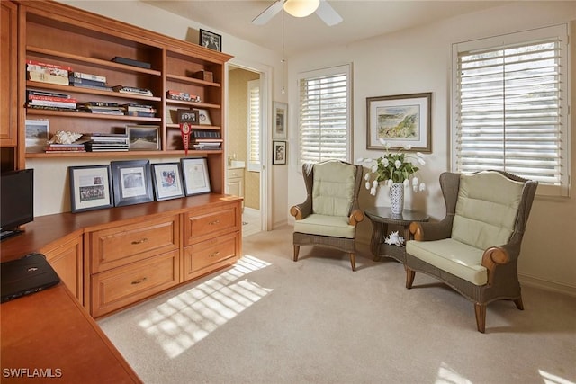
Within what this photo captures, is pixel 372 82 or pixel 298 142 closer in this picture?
pixel 372 82

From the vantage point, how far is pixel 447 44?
3.55m

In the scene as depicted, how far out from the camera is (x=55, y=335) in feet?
3.32

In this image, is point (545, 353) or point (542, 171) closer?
point (545, 353)

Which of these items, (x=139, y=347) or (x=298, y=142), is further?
(x=298, y=142)

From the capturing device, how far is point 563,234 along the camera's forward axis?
3.00 m

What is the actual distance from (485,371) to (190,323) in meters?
1.90

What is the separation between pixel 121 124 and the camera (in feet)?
10.2

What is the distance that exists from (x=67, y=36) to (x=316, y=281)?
2.95 metres

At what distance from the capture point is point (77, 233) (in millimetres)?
2244

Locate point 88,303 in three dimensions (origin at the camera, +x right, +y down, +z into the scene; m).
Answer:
(-1.39, 0.78, 2.35)

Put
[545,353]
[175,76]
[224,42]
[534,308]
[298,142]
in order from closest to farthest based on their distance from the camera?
[545,353], [534,308], [175,76], [224,42], [298,142]

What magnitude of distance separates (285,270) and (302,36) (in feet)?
9.17

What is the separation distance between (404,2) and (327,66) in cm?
156

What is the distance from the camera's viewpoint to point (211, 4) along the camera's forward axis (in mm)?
3211

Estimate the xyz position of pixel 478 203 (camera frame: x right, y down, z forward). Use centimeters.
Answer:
(167, 10, 296)

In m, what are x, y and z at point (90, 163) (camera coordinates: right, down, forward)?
(-1.72, -0.25, 2.95)

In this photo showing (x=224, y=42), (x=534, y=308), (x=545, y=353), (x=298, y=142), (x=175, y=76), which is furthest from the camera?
(x=298, y=142)

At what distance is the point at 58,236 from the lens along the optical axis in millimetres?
2082

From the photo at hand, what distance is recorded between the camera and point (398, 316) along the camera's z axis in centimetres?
256

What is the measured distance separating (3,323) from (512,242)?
293 centimetres

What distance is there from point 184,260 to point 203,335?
2.92 ft

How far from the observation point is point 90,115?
8.77ft
